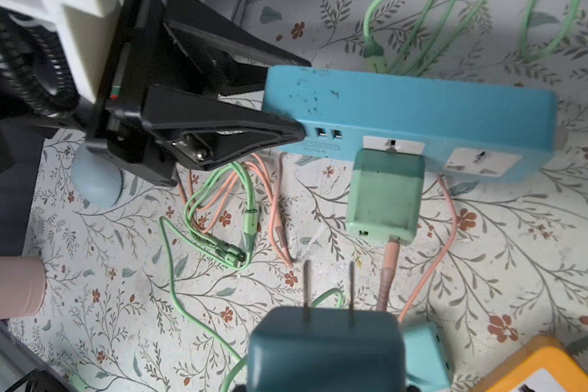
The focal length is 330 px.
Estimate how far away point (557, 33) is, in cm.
23.0
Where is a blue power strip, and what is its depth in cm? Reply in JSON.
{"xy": [479, 129], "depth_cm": 15.6}
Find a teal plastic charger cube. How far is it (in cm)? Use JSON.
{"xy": [326, 366], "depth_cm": 7.7}
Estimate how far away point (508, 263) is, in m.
0.233
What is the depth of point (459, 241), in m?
0.249
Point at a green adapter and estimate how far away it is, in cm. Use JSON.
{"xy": [385, 196], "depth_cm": 17.1}
